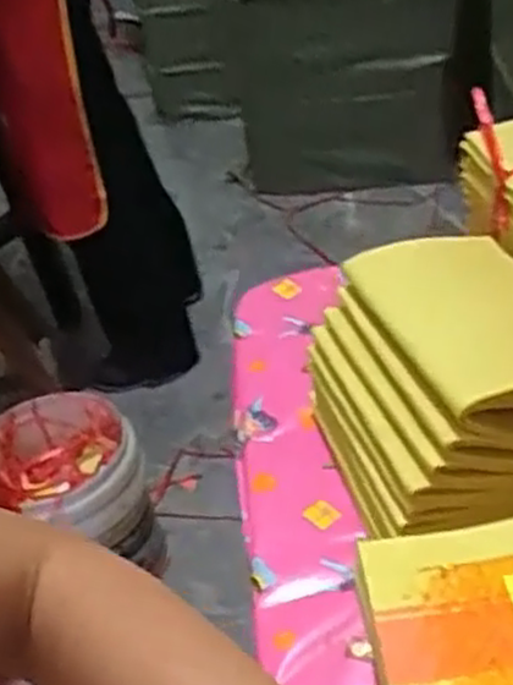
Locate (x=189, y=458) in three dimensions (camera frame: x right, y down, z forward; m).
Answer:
(-0.122, 0.222, 1.657)

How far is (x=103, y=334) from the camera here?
1.92 m

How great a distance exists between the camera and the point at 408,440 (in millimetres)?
476

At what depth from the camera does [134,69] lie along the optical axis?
2.71 meters

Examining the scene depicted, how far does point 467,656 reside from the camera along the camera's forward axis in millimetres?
352

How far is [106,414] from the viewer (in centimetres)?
144.6

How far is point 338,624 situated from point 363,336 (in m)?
0.17

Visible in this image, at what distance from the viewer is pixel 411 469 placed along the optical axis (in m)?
0.47

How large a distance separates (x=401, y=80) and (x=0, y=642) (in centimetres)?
182.9

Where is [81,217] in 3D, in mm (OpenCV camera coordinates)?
(-294, -205, 1640)

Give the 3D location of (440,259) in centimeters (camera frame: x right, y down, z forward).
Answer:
(11.8, -5.1, 55.8)

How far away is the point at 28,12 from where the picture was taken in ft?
5.09

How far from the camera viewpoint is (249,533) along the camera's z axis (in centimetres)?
55.5

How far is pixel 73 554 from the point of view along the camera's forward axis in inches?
13.08
